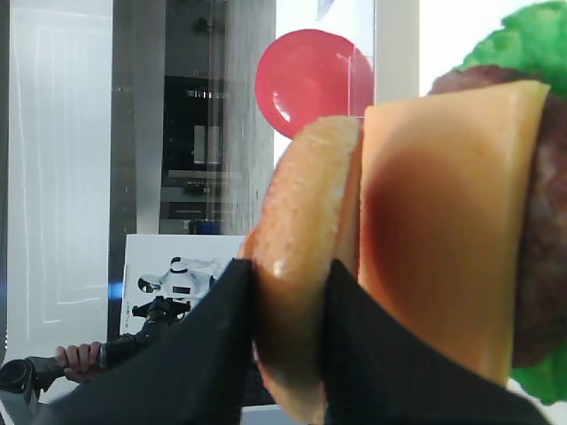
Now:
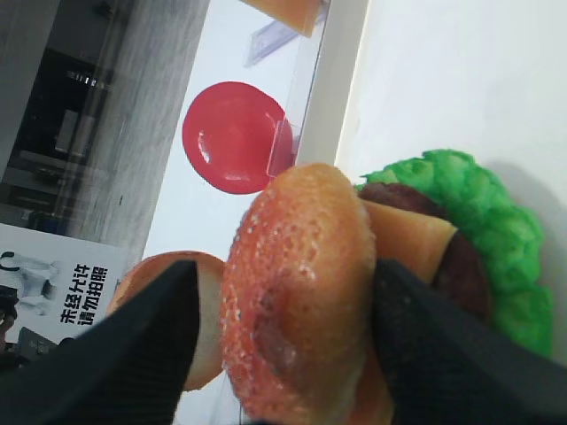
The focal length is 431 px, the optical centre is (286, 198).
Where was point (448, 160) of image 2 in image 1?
[536, 18]
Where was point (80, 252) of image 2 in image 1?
[232, 247]
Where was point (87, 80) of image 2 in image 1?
[204, 94]
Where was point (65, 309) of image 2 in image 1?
hidden
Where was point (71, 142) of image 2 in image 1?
[205, 154]
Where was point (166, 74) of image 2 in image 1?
hidden
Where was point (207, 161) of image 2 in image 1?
[288, 120]
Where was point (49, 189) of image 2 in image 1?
[198, 199]
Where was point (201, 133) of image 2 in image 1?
[275, 93]
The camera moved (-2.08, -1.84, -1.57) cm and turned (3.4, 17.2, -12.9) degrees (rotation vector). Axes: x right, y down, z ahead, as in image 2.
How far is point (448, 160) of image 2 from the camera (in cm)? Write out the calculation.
Same point in image 1: (536, 18)
Lens distortion: small
Without the rotation = (536, 18) rotated by (-3.4, -17.2, 12.9) degrees = (408, 105)
Disparity in y = 105 - 160 = -55 px
Pixels from centre = 105 - 198 = -93 px
Depth = (focal length * move down - pixels from centre * move ahead) / disparity = (431 * (-1.84) - (-93) * (-1.57)) / (-55) = (-793.04 - 146.01) / (-55) = -939.05 / (-55) = 17.1 cm
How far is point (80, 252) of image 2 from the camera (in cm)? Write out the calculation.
Same point in image 1: (232, 247)
Lens distortion: small
Without the rotation = (232, 247) rotated by (-3.4, -17.2, 12.9) degrees = (77, 249)
Disparity in x = 77 - 80 = -3 px, too small to triangulate
Depth ≈ 250.7 cm
